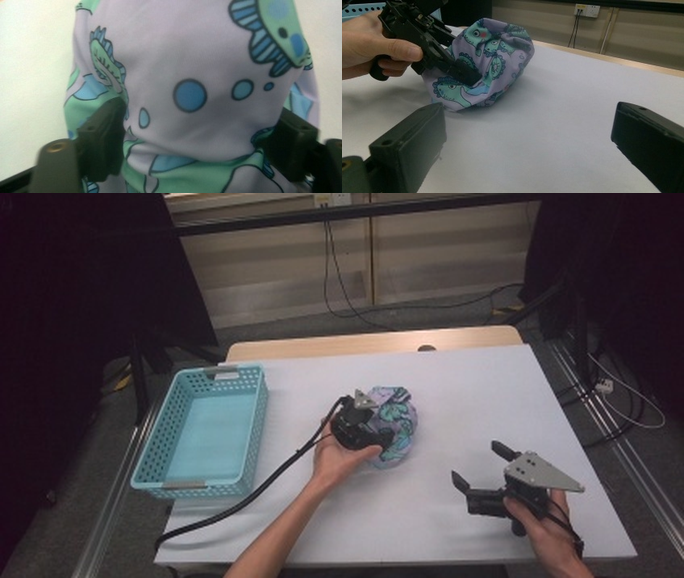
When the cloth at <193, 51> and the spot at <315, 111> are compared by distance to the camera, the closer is the cloth at <193, 51>.
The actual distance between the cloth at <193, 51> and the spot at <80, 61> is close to 7.3 cm.
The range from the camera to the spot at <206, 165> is 6.3 cm.
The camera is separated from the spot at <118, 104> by 8.5 cm.
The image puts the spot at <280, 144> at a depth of 7.1 cm.
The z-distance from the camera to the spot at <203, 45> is 4.9 cm.
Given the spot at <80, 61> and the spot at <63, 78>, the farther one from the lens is the spot at <63, 78>.
